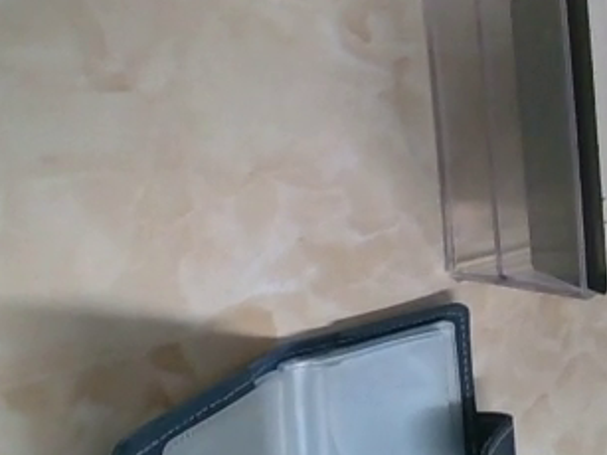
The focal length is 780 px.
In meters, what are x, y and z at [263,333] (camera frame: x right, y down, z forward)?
(-0.011, 0.029, 0.218)

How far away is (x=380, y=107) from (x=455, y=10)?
52mm

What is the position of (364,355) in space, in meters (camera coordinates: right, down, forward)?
(0.018, 0.038, 0.232)

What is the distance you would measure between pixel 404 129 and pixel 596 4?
2.97 inches

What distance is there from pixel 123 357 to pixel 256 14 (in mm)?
99

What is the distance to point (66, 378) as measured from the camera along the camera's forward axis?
0.595 feet

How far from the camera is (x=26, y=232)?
0.175 meters

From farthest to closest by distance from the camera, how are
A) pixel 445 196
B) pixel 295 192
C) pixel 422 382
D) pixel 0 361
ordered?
pixel 445 196 > pixel 422 382 > pixel 295 192 > pixel 0 361

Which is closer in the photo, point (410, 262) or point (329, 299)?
point (329, 299)

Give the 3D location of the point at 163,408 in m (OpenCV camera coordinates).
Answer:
(-0.035, 0.046, 0.198)

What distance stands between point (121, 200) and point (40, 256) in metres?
0.024

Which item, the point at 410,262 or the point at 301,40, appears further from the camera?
the point at 410,262

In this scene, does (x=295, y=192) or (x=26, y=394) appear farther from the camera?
(x=295, y=192)

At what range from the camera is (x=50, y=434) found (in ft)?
0.587

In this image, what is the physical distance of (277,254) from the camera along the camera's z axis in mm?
221

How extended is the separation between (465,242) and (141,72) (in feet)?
0.415

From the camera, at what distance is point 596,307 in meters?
0.333

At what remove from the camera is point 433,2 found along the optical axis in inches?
10.40

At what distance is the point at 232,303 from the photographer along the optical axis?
0.694 ft

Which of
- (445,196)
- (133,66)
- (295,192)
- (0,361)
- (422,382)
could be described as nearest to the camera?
(0,361)

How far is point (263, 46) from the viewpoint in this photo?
0.715 ft

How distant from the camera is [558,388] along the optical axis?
0.314 m

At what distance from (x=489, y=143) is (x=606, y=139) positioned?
0.056 meters
